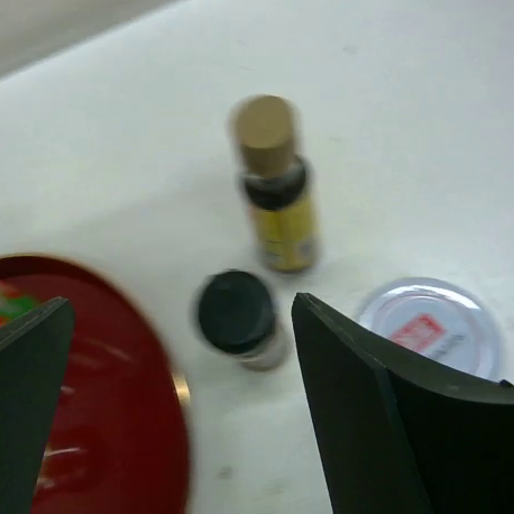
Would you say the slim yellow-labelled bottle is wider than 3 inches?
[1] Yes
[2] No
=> [2]
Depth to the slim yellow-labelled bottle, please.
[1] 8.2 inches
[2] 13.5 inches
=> [1]
